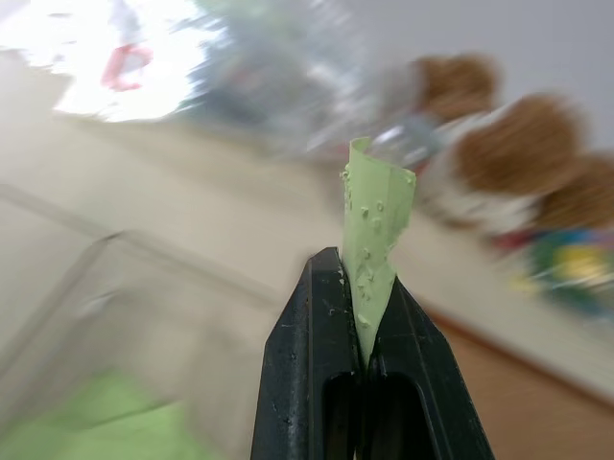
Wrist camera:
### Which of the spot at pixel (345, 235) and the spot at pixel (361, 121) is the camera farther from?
spot at pixel (361, 121)

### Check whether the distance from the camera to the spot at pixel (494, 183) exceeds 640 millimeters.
no

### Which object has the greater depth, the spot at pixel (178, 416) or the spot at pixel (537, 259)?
spot at pixel (537, 259)

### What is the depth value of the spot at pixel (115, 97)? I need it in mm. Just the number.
313

